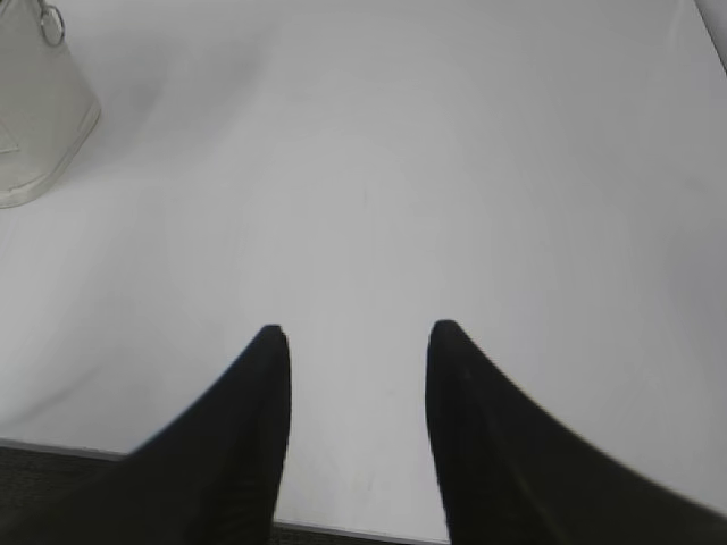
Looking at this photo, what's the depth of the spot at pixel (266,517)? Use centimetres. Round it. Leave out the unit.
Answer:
10
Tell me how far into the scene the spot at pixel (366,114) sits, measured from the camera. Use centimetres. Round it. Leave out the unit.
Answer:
48
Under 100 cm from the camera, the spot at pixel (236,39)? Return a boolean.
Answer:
true
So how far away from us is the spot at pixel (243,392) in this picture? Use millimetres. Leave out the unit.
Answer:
89
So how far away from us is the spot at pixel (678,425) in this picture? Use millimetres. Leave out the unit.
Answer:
327
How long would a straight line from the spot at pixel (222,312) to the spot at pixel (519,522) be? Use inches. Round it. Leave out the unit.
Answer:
13
